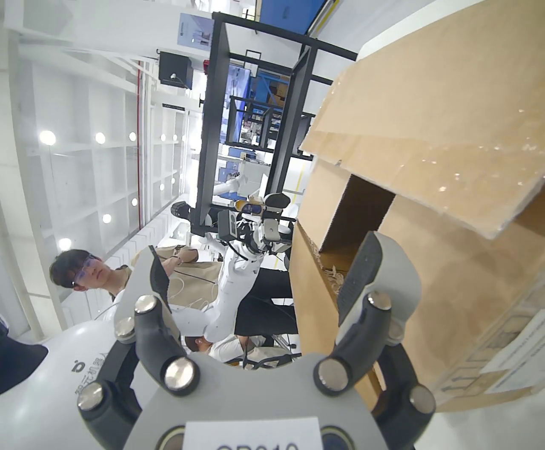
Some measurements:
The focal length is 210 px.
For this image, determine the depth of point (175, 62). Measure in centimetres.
293.2
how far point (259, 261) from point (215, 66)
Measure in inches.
27.6
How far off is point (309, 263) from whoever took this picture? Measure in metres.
0.284
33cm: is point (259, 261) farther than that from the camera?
yes
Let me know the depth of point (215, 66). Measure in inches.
27.5
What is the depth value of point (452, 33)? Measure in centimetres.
11.3
